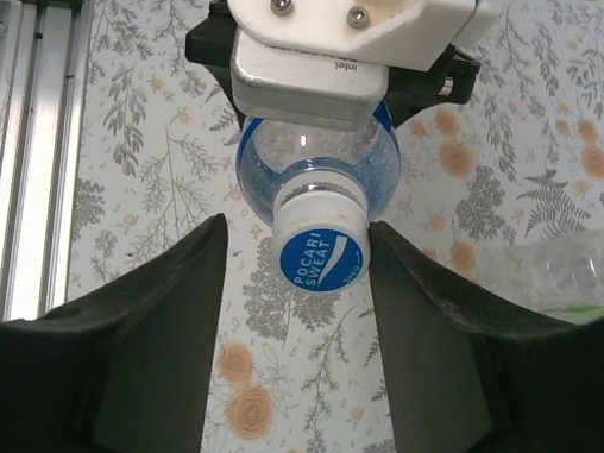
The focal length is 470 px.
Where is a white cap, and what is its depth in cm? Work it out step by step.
Position in the image: (321, 249)
Endpoints: (321, 170), (321, 293)
Size in the image = 293 - 170 = 123 px
Physical size ~ 3.9 cm
Depth = focal length * physical size / size in the image = 470 * 3.9 / 123 = 14.9 cm
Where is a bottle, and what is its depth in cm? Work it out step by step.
Position in the image: (314, 183)
Endpoints: (314, 127), (333, 290)
Size in the image = sqrt((333 - 314)**2 + (290 - 127)**2) = 164 px
Physical size ~ 5.5 cm
Depth = focal length * physical size / size in the image = 470 * 5.5 / 164 = 15.8 cm
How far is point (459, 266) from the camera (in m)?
0.477
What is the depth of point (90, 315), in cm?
7.3
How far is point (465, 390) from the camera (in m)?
0.061
